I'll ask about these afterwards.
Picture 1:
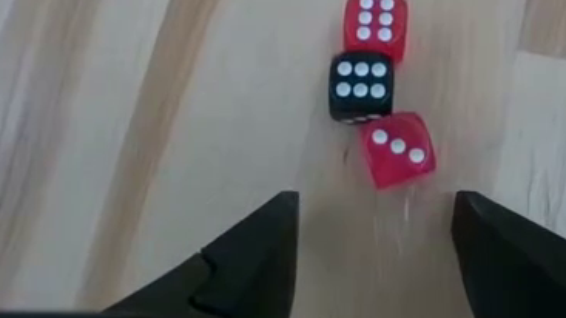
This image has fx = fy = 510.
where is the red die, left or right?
right
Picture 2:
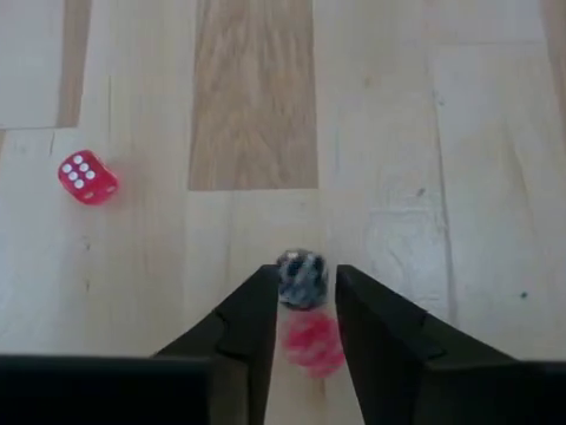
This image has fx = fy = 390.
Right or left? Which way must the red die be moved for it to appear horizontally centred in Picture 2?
right
